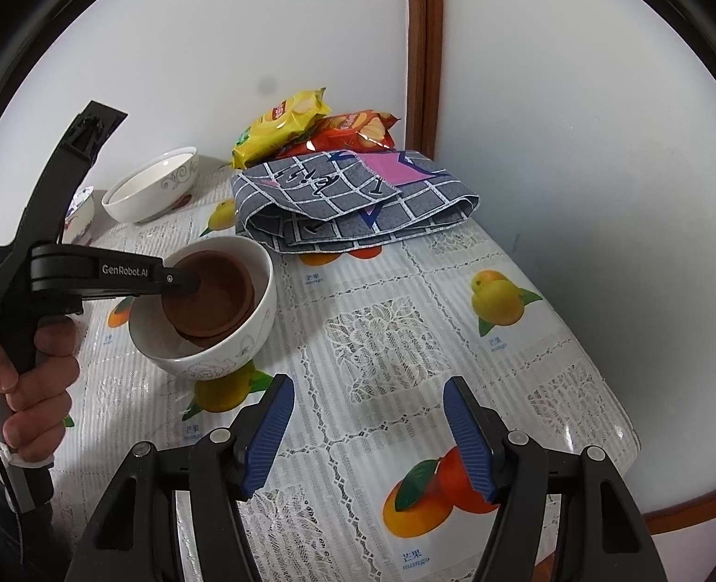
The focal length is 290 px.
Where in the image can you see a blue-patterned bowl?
(80, 214)

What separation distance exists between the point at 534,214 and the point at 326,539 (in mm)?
461

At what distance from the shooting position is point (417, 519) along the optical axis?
131 millimetres

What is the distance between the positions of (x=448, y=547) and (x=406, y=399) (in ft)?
0.36

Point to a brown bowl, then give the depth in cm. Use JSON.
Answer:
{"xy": [210, 333], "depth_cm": 17.9}

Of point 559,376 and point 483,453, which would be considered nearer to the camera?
point 483,453

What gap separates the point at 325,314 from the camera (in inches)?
9.41

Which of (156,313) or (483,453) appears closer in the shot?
(483,453)

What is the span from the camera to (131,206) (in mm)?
321

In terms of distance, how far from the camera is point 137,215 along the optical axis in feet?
1.12

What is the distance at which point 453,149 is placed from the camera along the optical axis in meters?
0.51

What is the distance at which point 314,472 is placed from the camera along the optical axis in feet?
0.51

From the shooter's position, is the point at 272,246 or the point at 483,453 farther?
the point at 272,246

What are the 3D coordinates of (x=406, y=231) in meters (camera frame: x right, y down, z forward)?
(0.051, -0.062, 0.292)

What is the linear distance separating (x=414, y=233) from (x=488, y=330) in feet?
0.42

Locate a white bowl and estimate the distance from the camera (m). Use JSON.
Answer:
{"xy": [266, 311], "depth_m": 0.179}

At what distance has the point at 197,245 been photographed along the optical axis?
221 mm

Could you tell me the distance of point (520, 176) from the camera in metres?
0.37

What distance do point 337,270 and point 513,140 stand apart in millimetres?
346

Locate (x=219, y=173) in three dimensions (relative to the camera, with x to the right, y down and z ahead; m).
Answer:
(-0.263, -0.227, 0.468)

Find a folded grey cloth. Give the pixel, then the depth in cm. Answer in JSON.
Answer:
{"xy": [358, 209], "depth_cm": 30.2}
